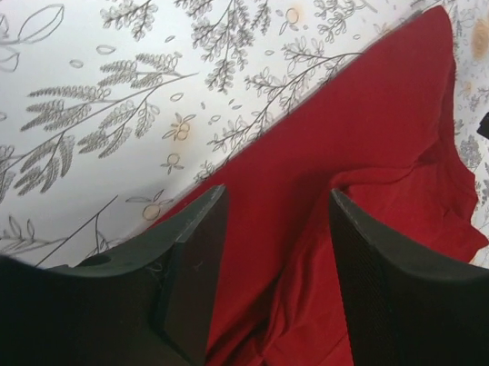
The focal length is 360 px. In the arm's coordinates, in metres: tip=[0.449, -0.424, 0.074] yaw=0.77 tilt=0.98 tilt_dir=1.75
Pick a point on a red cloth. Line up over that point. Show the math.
Red cloth: at (376, 157)
Going straight down, the gripper lands at: (212, 176)
Error right in the picture ≈ 0.117 m
Error up in the picture ≈ 0.003 m
Picture right, in the arm's axes = (cos(yaw), sin(yaw)) = (cos(0.77), sin(0.77)) = (0.718, 0.696)
Picture up, in the arm's axes = (-sin(yaw), cos(yaw)) = (-0.696, 0.718)
Move = error right · picture right + error up · picture up = 0.117 · (0.718, 0.696) + 0.003 · (-0.696, 0.718) = (0.082, 0.084) m
New position = tip + move = (0.449, -0.424) + (0.082, 0.084) = (0.531, -0.340) m
Distance to move = √(0.082² + 0.084²) = 0.117 m
Lined up already (within 0.02 m)? 0.117 ≥ 0.02, so no
